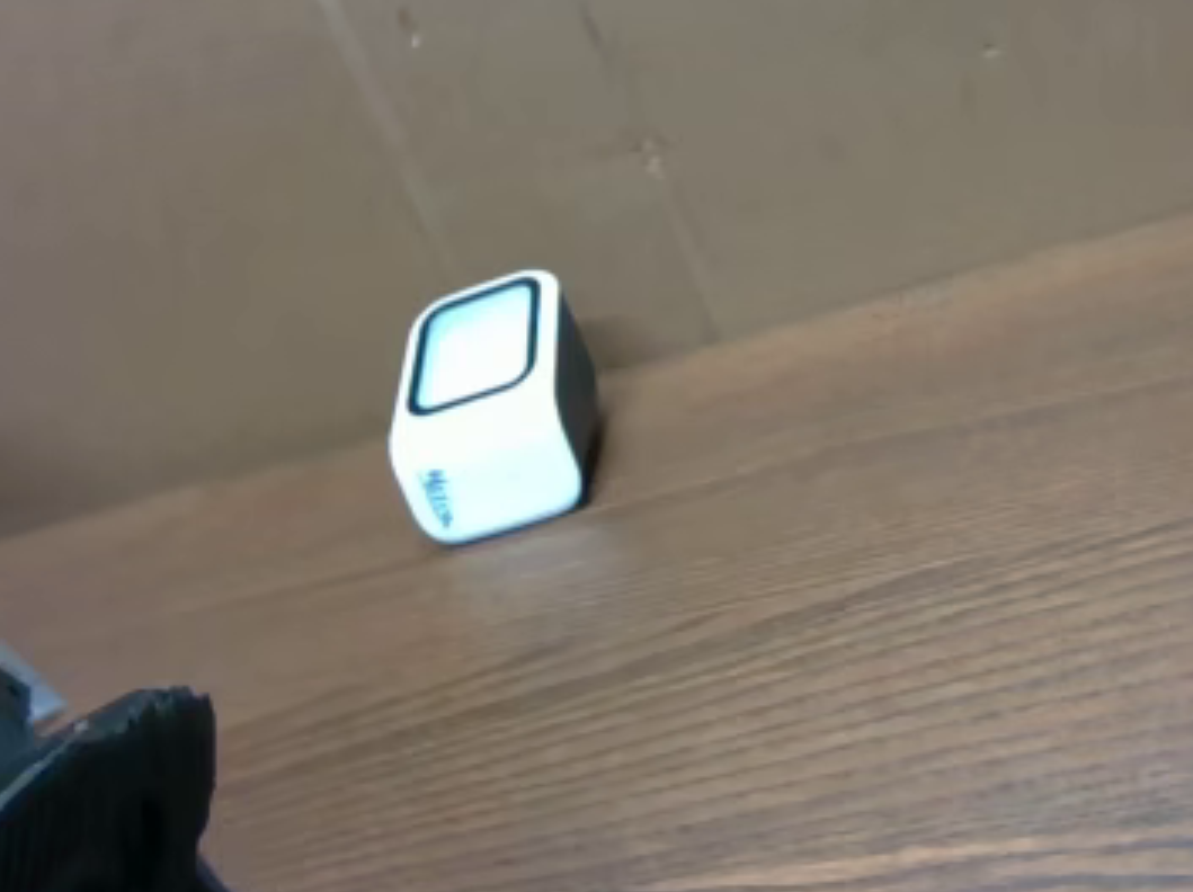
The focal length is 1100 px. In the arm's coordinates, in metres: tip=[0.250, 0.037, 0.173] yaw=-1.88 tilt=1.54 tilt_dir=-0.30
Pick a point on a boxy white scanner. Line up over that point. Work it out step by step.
Boxy white scanner: at (501, 410)
Going straight down, the gripper lands: below the image
Gap right in the image: about -0.167 m
Gap up in the image: about 0.387 m
Image right, in the arm's axes = (cos(yaw), sin(yaw)) = (cos(-1.88), sin(-1.88)) = (-0.304, -0.953)
Image up, in the arm's axes = (-sin(yaw), cos(yaw)) = (0.953, -0.304)
Move = gap right * image right + gap up * image up = -0.167 * (-0.304, -0.953) + 0.387 * (0.953, -0.304) = (0.420, 0.042) m
Goal = tip + move = (0.250, 0.037) + (0.420, 0.042) = (0.670, 0.079) m
Distance to move = sqrt(0.420^2 + 0.042^2) = 0.422 m
Lined up before the move (within 0.02 m)? 0.422 >= 0.02, so no
